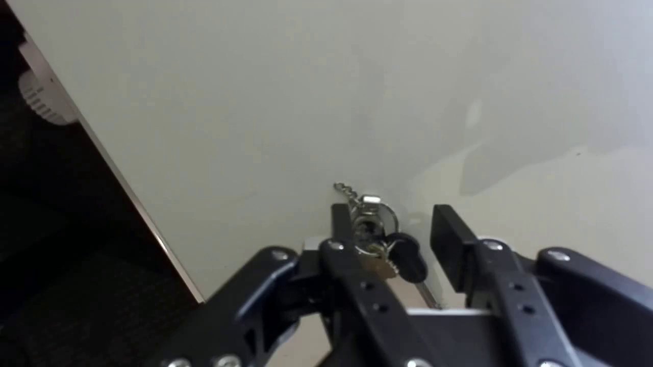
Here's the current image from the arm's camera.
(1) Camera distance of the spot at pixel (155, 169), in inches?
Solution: approximately 7.2 in
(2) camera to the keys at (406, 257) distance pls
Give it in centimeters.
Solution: approximately 18.5 cm
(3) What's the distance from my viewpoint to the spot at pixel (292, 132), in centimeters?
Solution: approximately 18.0 cm
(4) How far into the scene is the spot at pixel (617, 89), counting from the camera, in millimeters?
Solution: approximately 178 mm
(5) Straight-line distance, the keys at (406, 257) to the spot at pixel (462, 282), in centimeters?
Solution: approximately 4.9 cm
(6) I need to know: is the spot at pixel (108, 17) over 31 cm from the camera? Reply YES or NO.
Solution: NO
